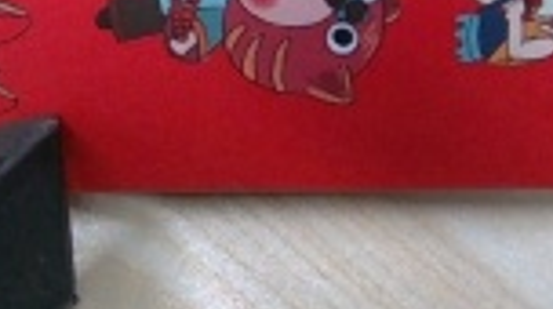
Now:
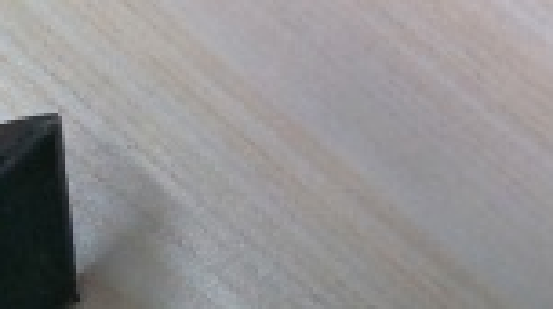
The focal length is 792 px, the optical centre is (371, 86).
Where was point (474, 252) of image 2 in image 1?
[480, 233]
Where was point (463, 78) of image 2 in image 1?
hidden
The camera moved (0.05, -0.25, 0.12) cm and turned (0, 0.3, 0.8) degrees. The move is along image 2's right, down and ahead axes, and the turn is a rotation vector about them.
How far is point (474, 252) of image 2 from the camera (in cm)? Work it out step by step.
Same point in image 1: (480, 233)
Lens distortion: small
With the camera's turn undone = (480, 233) rotated by (0, -0.3, -0.8) degrees = (478, 231)
Shift in y = 231 - 252 = -21 px
Pixels from centre = 231 - 86 = 145 px
Depth = (focal length * move down - pixels from centre * move ahead) / shift = (792 * (-0.25) - 145 * 0.12) / (-21) = (-198 - 17.4) / (-21) = -215.4 / (-21) = 10.3 cm
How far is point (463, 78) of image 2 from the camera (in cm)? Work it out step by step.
Same point in image 1: hidden, so can't triangulate
Depth by eye ~ 10.9 cm
